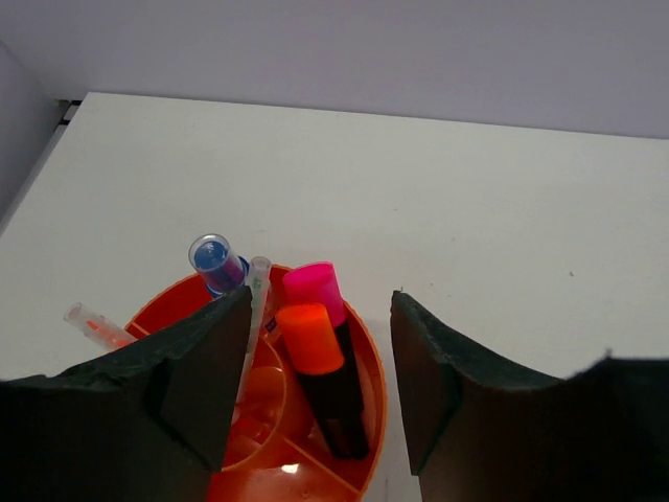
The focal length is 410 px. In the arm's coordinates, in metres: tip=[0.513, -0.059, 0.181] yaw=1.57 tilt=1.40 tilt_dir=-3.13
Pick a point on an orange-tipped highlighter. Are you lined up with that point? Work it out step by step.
Orange-tipped highlighter: at (305, 324)
Spot straight below the gripper: (328, 347)
Error right in the image ≈ -0.010 m
Error up in the image ≈ 0.008 m
Image right, in the arm's axes = (cos(yaw), sin(yaw)) = (cos(1.57), sin(1.57)) = (0.001, 1.000)
Image up, in the arm's axes = (-sin(yaw), cos(yaw)) = (-1.000, 0.001)
Move = error right · image right + error up · image up = -0.010 · (0.001, 1.000) + 0.008 · (-1.000, 0.001) = (-0.008, -0.010) m
Goal = tip + move = (0.513, -0.059) + (-0.008, -0.010) = (0.505, -0.069) m
Distance to move = √((-0.008)² + (-0.010)²) = 0.013 m
Lined up (within 0.02 m)? 0.013 < 0.02, so yes
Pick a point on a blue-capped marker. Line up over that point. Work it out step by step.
Blue-capped marker: at (224, 271)
Spot straight below the gripper: (328, 347)
Error right in the image ≈ -0.041 m
Error up in the image ≈ 0.020 m
Image right, in the arm's axes = (cos(yaw), sin(yaw)) = (cos(1.57), sin(1.57)) = (0.001, 1.000)
Image up, in the arm's axes = (-sin(yaw), cos(yaw)) = (-1.000, 0.001)
Move = error right · image right + error up · image up = -0.041 · (0.001, 1.000) + 0.020 · (-1.000, 0.001) = (-0.020, -0.041) m
Goal = tip + move = (0.513, -0.059) + (-0.020, -0.041) = (0.493, -0.100) m
Distance to move = √((-0.020)² + (-0.041)²) = 0.046 m
Lined up already (within 0.02 m)? 0.046 ≥ 0.02, so no
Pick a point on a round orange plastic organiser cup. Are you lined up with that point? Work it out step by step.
Round orange plastic organiser cup: at (277, 460)
Spot straight below the gripper: (328, 347)
Error right in the image ≈ -0.026 m
Error up in the image ≈ -0.048 m
Image right, in the arm's axes = (cos(yaw), sin(yaw)) = (cos(1.57), sin(1.57)) = (0.001, 1.000)
Image up, in the arm's axes = (-sin(yaw), cos(yaw)) = (-1.000, 0.001)
Move = error right · image right + error up · image up = -0.026 · (0.001, 1.000) + (-0.048) · (-1.000, 0.001) = (0.048, -0.026) m
Goal = tip + move = (0.513, -0.059) + (0.048, -0.026) = (0.561, -0.085) m
Distance to move = √(0.048² + (-0.026)²) = 0.055 m
Lined up (within 0.02 m)? 0.055 ≥ 0.02, so no
